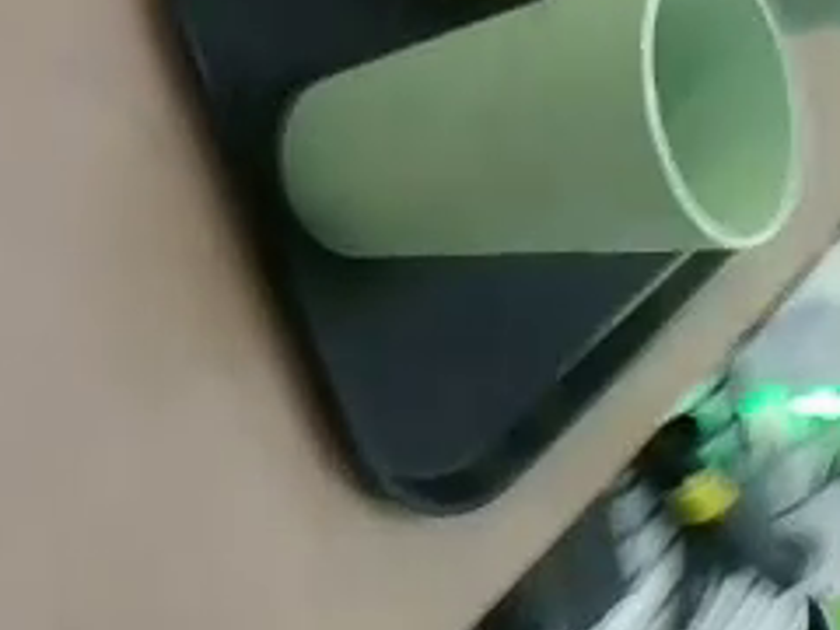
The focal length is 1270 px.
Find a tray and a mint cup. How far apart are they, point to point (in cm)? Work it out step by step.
Tray: at (449, 369), depth ~ 47.4 cm
Mint cup: at (614, 117), depth ~ 32.7 cm
Gap across the image ~ 10.0 cm
Depth gap = 47.4 - 32.7 = 14.7 cm
Straight-line distance = sqrt(gap across the image**2 + depth gap**2) = sqrt(10.0**2 + 14.7**2) = 17.8 cm
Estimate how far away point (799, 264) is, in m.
0.711
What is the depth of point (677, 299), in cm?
59.3
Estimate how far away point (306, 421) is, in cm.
42.7
